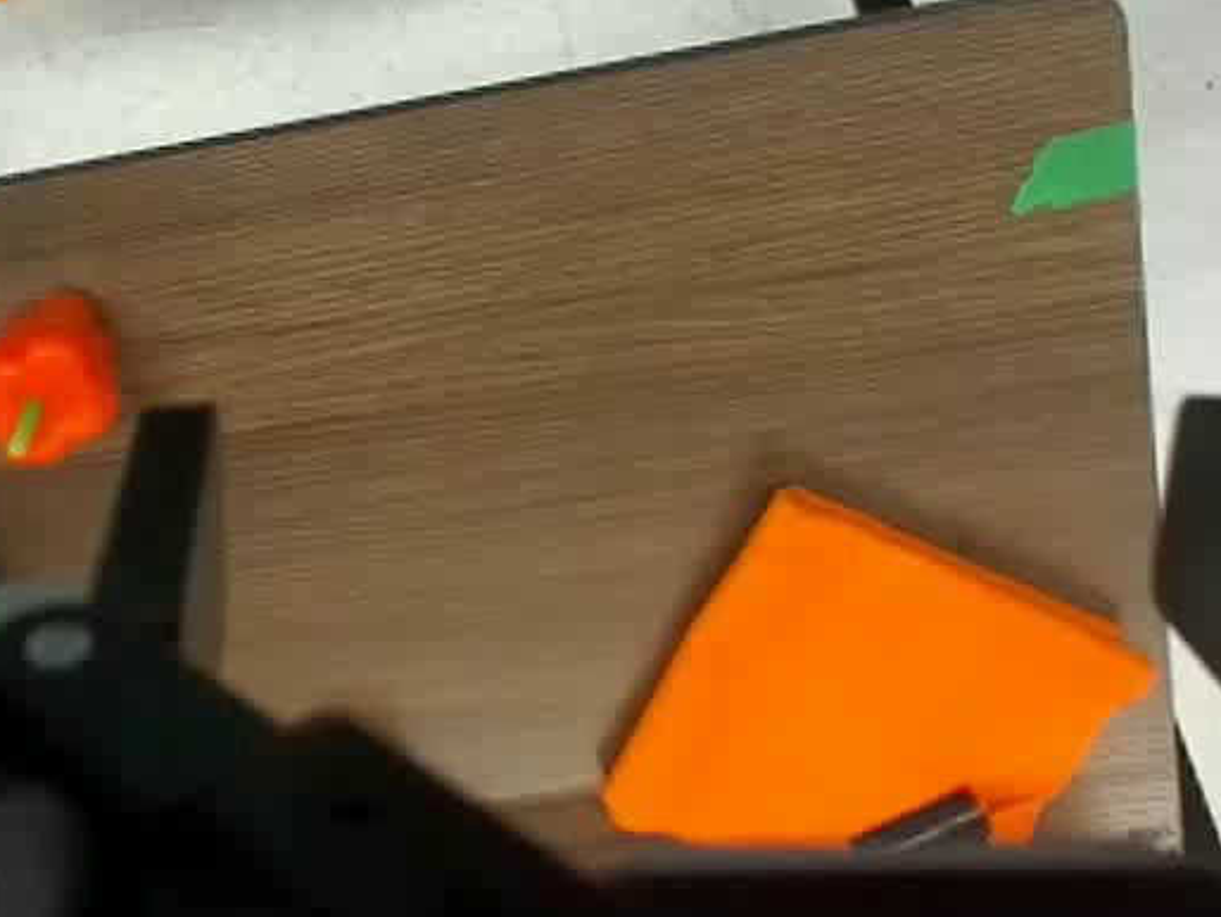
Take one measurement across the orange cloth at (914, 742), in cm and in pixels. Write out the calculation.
Physical size ≈ 16.0 cm
Opposite edges: (673, 641), (1054, 802)
Apparent size = √((1054 - 673)² + (802 - 641)²) = 414 px
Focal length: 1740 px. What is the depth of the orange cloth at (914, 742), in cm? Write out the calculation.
Distance from the camera = focal length · physical size / apparent size = 1740 · 16.0 / 414 = 67.2 cm
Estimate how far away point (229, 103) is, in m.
1.325
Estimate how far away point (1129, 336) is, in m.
0.612
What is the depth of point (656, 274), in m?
0.617
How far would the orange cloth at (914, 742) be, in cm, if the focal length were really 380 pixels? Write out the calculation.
Distance from the camera = focal length · physical size / apparent size = 380 · 16.0 / 414 = 14.7 cm
